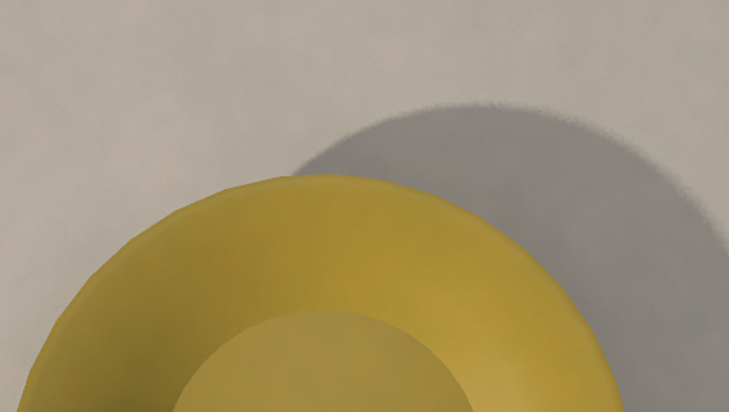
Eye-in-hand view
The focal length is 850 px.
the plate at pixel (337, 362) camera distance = 224mm
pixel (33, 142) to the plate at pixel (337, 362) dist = 102mm
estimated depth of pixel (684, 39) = 246mm
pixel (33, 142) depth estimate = 233mm
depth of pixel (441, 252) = 218mm
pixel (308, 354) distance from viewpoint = 224mm
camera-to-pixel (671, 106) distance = 243mm
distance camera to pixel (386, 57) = 241mm
